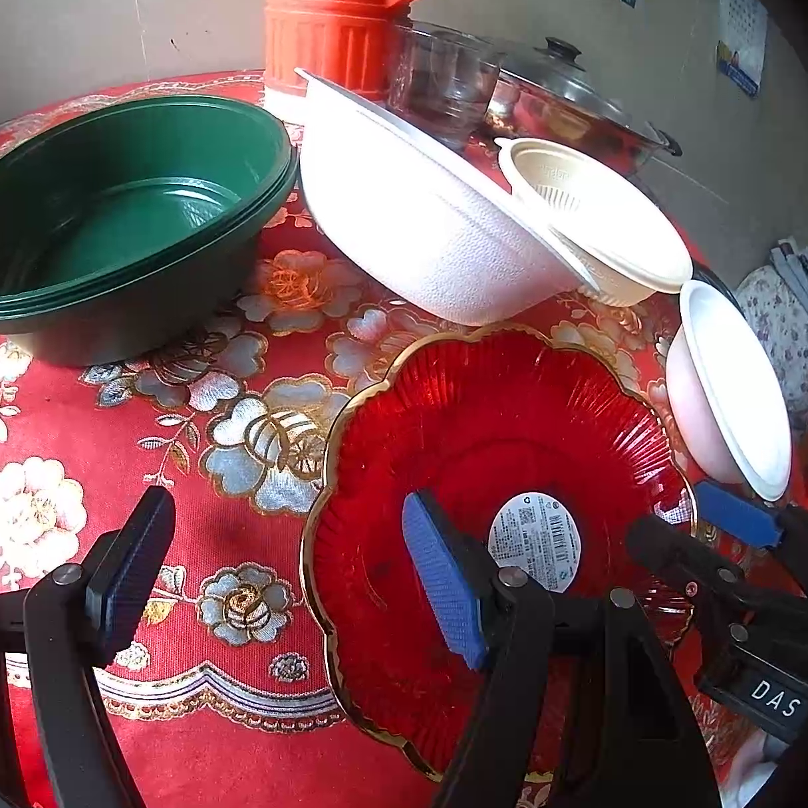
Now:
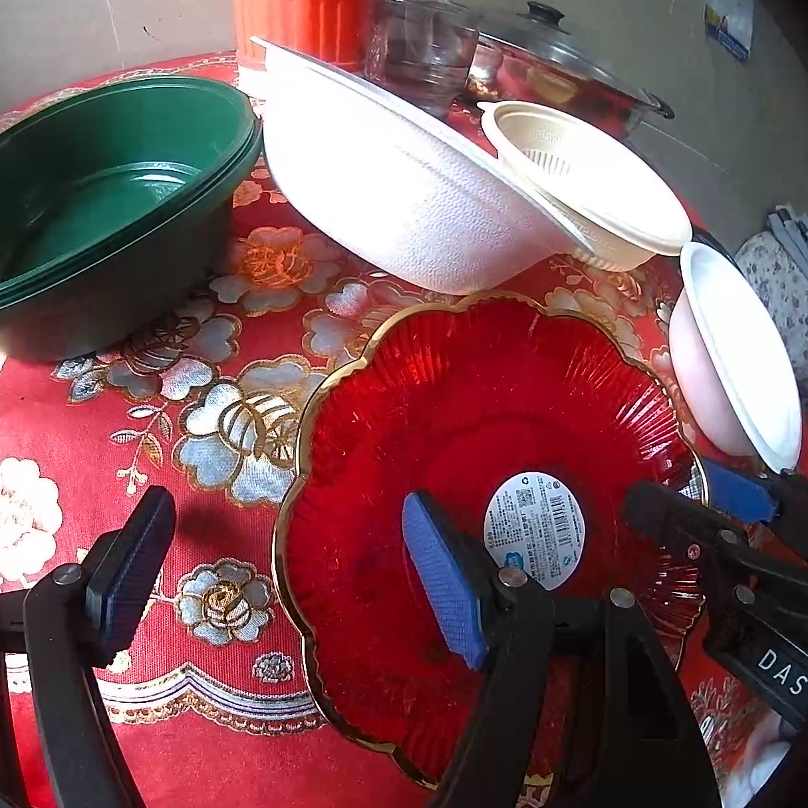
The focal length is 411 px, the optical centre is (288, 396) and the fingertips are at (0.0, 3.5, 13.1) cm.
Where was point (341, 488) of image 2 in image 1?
[361, 501]
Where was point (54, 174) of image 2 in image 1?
[82, 183]
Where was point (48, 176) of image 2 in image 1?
[76, 184]
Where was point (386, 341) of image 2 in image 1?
[406, 366]
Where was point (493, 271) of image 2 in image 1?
[506, 305]
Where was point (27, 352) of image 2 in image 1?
[54, 355]
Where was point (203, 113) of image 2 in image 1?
[236, 134]
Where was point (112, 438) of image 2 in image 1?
[140, 444]
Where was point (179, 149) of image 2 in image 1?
[211, 167]
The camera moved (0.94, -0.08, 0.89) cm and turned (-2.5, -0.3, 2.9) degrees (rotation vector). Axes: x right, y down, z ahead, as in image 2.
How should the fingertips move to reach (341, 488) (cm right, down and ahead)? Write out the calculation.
Match in image 1: (361, 501)
Lens distortion: too large to triangulate
Estimated depth ≈ 11.7 cm
Right of the camera = (x − centre x) × depth ÷ focal length = (341 − 288) × 11.7 ÷ 411 = 1.5 cm
Down from the camera = (y − centre y) × depth ÷ focal length = (488 − 396) × 11.7 ÷ 411 = 2.6 cm
From the fingertips = (right, down, depth) − fingertips = (1.5, 2.6, 11.7) − (0.0, 3.5, 13.1) = (1.5, -0.9, -1.4) cm
Is that point where the fingertips would close? maybe
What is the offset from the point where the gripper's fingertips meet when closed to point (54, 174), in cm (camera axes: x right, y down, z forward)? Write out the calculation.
Match in image 1: (82, 183)
Lens distortion: too large to triangulate
Estimated depth ≈ 18.9 cm
Right of the camera ≈ -13.9 cm
Down from the camera ≈ -13.2 cm
From the fingertips = (right, down, depth) − fingertips = (-13.9, -13.2, 18.9) − (0.0, 3.5, 13.1) = (-13.9, -16.7, 5.8) cm
Is that point where the fingertips would close? no
